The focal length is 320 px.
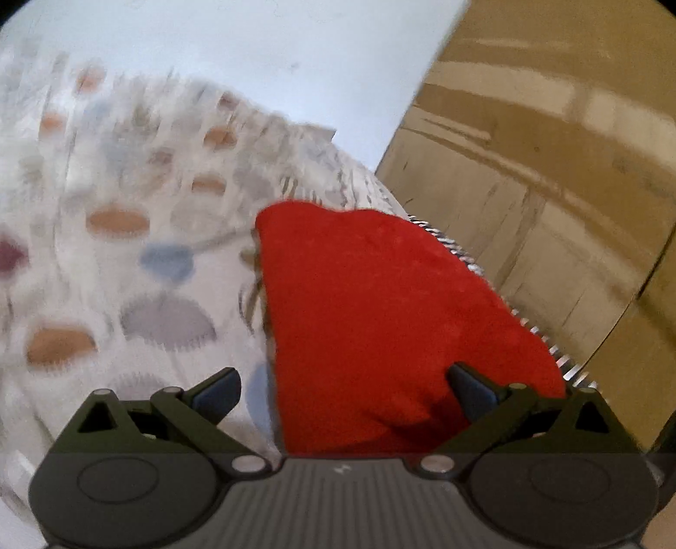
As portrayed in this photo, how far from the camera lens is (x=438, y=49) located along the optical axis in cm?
131.9

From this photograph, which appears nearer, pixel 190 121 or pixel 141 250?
pixel 141 250

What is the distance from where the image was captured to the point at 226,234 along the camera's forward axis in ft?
1.008

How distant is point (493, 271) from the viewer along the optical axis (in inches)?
35.76

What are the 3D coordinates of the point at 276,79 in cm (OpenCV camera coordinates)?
(-27.8, -88.1, 124.0)

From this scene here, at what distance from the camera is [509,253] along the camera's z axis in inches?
34.27

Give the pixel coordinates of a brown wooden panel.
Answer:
(557, 187)

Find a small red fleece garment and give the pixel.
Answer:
(375, 313)

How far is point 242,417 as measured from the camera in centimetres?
16.0

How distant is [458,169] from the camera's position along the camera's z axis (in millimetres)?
1117

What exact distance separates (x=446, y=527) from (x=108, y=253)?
259 mm

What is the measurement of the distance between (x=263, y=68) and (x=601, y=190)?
1360 millimetres

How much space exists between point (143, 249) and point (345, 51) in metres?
1.454

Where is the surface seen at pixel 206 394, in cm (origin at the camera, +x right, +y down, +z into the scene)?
(-4.7, 4.2, 10.1)

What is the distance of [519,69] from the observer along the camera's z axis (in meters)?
0.884

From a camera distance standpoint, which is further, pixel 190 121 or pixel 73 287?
pixel 190 121

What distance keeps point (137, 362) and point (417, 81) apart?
1.714m

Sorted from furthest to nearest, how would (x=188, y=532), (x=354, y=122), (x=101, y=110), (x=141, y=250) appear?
(x=354, y=122)
(x=101, y=110)
(x=141, y=250)
(x=188, y=532)

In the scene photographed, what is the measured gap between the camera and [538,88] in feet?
2.658

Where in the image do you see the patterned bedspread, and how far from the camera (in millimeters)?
[123, 235], 226 millimeters
